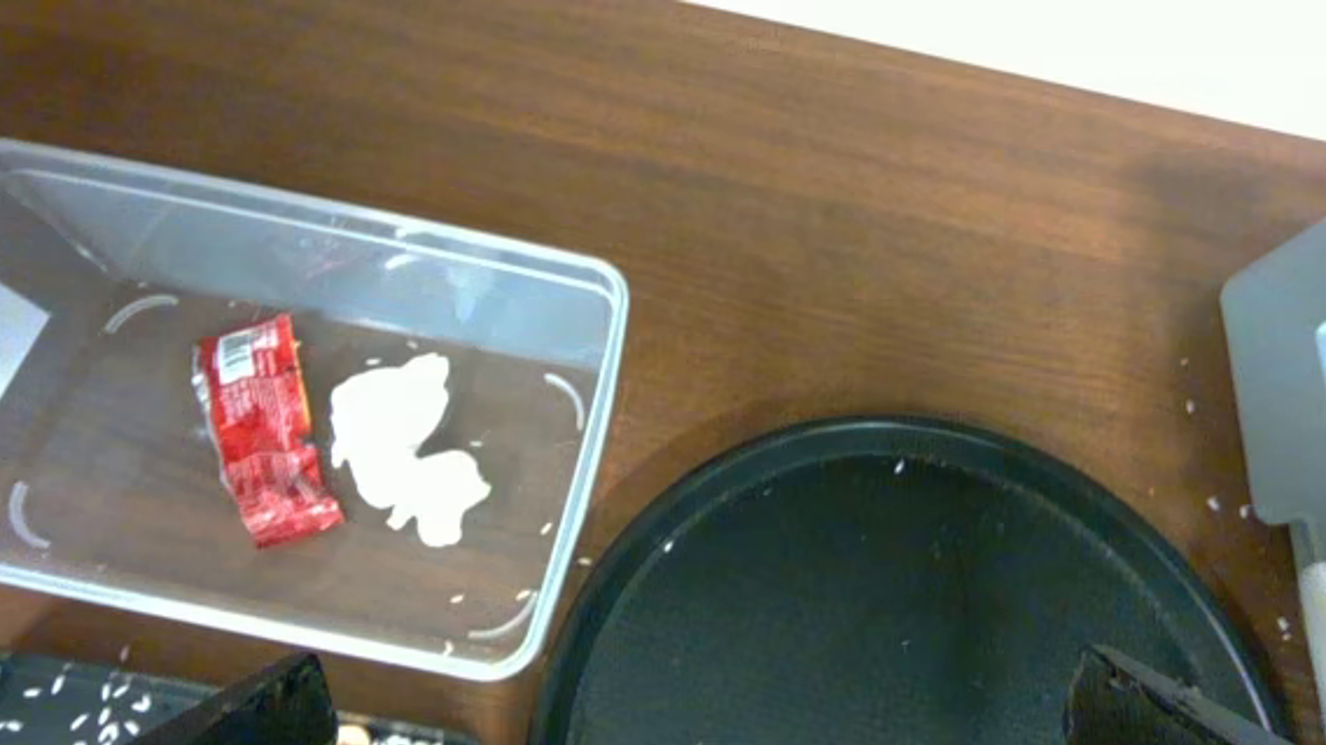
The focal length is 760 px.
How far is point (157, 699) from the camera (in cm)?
34.9
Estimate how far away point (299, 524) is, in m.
0.374
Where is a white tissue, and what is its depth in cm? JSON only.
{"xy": [409, 449], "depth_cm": 38.3}
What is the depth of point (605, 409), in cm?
32.2
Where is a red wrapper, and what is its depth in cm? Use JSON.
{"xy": [264, 433], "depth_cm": 38.5}
